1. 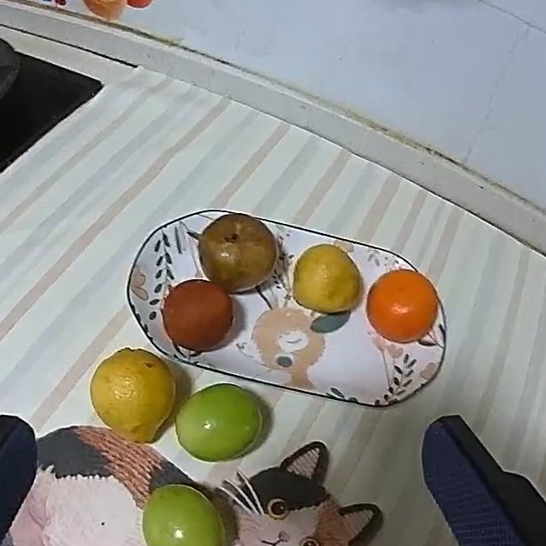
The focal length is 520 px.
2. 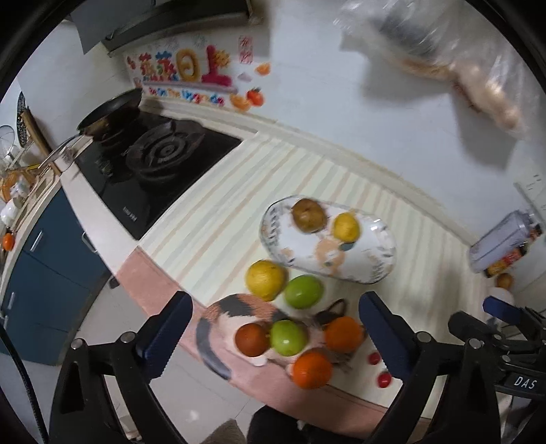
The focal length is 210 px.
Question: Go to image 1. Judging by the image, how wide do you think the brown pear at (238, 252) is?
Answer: 6.7 centimeters

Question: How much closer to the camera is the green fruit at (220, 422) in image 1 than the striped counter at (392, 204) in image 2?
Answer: 12.6 centimeters

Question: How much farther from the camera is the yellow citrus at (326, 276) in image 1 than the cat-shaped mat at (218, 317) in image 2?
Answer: 7.3 centimeters

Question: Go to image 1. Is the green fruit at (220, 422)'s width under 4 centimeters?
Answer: No

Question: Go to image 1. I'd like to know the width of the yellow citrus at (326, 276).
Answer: 5.9 centimeters

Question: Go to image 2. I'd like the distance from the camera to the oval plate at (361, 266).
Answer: 37.9 centimeters

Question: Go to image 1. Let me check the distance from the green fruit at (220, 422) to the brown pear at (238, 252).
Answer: 13.6 centimeters

